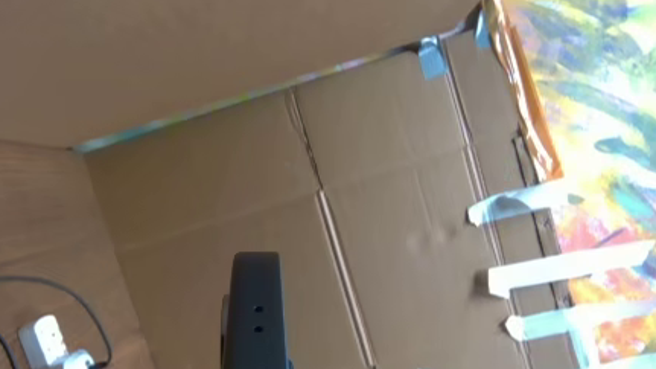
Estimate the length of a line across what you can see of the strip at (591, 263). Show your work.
Real span ≈ 32.4 cm
Opposite edges: (489, 284), (649, 252)
Span in pixels = √((649 - 489)² + (284 - 252)²) = 163 px
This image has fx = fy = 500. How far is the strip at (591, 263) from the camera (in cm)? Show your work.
Distance from the camera = focal length · real span / span in pixels = 500 · 32.4 / 163 = 99.4 cm
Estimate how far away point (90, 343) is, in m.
0.799
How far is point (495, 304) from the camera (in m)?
1.000
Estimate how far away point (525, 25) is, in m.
0.949
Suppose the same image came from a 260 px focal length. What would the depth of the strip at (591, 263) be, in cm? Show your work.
Distance from the camera = focal length · real span / span in pixels = 260 · 32.4 / 163 = 51.7 cm
